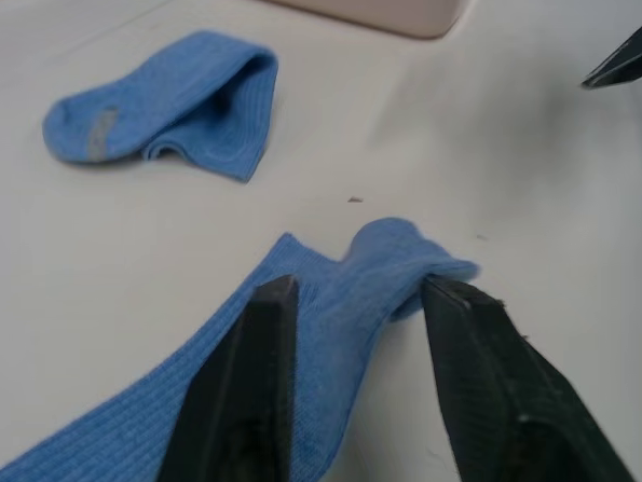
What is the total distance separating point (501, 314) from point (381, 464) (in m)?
0.057

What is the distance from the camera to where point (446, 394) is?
80mm

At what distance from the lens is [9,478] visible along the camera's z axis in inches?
4.33

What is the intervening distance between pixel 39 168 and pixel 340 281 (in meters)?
0.166

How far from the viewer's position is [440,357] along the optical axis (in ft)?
0.277

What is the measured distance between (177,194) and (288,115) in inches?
3.39

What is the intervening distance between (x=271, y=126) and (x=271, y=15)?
15.8 cm

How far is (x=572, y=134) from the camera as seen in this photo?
257 millimetres

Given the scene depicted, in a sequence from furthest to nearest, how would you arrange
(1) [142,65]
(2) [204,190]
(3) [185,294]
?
(1) [142,65] > (2) [204,190] > (3) [185,294]

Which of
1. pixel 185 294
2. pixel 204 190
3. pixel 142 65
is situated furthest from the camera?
pixel 142 65

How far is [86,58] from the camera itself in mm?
283

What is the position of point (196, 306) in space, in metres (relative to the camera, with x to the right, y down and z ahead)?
(-0.045, 0.024, 0.156)

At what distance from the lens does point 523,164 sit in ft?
0.759

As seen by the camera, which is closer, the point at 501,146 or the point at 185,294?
the point at 185,294

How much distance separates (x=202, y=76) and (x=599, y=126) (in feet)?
0.791

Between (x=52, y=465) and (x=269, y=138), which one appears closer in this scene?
(x=52, y=465)

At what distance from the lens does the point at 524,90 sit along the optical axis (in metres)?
0.289

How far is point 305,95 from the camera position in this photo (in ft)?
0.872

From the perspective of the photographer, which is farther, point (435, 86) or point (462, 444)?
point (435, 86)

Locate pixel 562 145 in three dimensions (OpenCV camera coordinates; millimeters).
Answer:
(141, -56, 248)

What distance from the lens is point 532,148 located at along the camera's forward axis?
9.56 inches

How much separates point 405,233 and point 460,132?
14.1 cm

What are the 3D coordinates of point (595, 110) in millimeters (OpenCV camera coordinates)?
(180, -86, 279)
